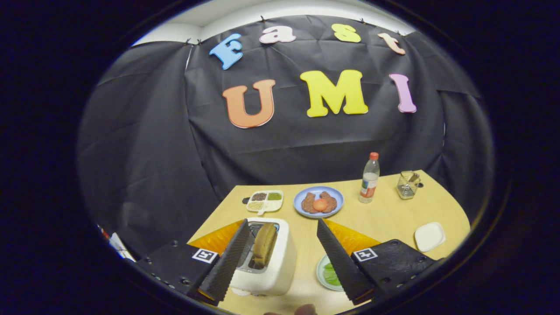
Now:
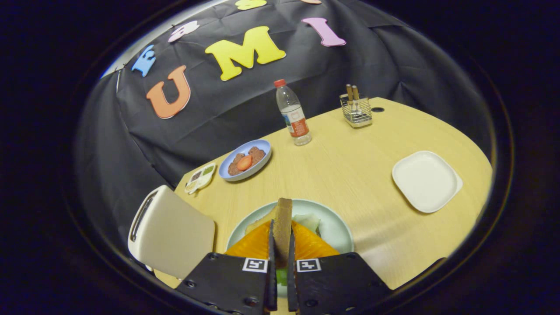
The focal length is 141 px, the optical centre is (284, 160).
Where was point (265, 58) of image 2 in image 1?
[350, 109]
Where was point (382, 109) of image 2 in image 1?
[422, 185]
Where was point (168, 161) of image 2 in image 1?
[220, 164]
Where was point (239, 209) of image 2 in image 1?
[316, 243]
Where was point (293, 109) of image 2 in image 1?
[374, 178]
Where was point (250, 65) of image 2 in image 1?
[336, 111]
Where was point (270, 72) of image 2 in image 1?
[349, 124]
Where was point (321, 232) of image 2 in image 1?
hidden
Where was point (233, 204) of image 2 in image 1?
[310, 238]
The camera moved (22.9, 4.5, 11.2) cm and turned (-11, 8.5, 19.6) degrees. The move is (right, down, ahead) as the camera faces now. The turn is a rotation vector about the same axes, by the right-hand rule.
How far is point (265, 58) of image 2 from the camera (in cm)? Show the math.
Same point in image 1: (350, 109)
Lens distortion: too large to triangulate
Depth by eye ~ 52.8 cm
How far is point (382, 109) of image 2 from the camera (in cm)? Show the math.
Same point in image 1: (422, 185)
Lens distortion: too large to triangulate
Depth by eye ~ 44.6 cm
